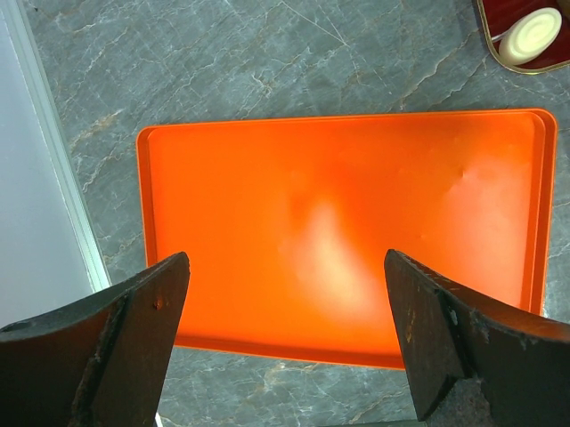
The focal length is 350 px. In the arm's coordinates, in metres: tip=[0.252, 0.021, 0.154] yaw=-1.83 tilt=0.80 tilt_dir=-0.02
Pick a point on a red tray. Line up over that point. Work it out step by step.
Red tray: pixel (286, 211)
Going straight down, the gripper lands at: (330, 218)
Offset right in the image ≈ -0.037 m
Offset up in the image ≈ 0.005 m
Image right, in the arm's axes = (cos(yaw), sin(yaw)) = (cos(-1.83), sin(-1.83)) = (-0.256, -0.967)
Image up, in the arm's axes = (-sin(yaw), cos(yaw)) = (0.967, -0.256)
Move = offset right · image right + offset up · image up = -0.037 · (-0.256, -0.967) + 0.005 · (0.967, -0.256) = (0.014, 0.034) m
New position = tip + move = (0.252, 0.021) + (0.014, 0.034) = (0.266, 0.055) m
Distance to move = √(0.014² + 0.034²) = 0.037 m
Lined up before the move (within 0.02 m)? 0.037 ≥ 0.02, so no
